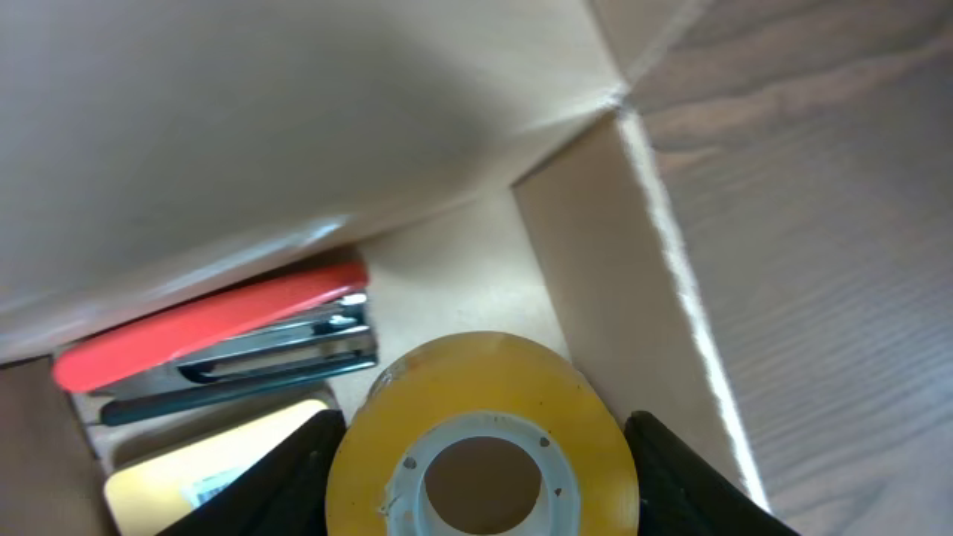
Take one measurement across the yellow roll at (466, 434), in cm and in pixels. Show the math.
Actual size ≈ 4.5 cm
Edge pixels: (346, 434), (621, 434)
Apparent size = 621 - 346 = 275 px
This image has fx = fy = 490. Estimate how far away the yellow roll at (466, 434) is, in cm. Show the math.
Distance = focal length × actual size / apparent size = 490 × 4.5 / 275 = 8.0 cm
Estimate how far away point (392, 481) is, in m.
0.076
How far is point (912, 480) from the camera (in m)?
0.239
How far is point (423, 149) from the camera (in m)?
0.097
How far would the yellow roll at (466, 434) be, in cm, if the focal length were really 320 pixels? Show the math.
Distance = focal length × actual size / apparent size = 320 × 4.5 / 275 = 5.2 cm
